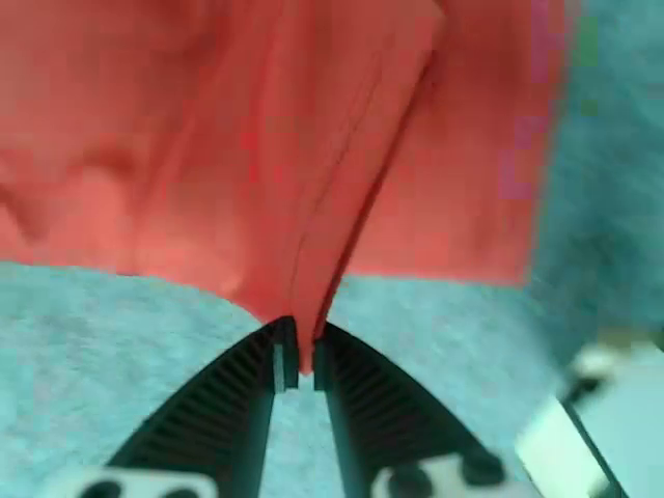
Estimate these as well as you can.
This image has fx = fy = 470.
[request] Depth estimate for the point at (x=180, y=174), please. Give it in mm.
[reply] 164 mm
[request] Camera distance of the point at (x=303, y=111)? Give it in mm.
[reply] 152 mm
[request] I'm trying to figure out if the point at (x=191, y=325) or the point at (x=80, y=145) is closer to the camera. Which?
[reply] the point at (x=80, y=145)
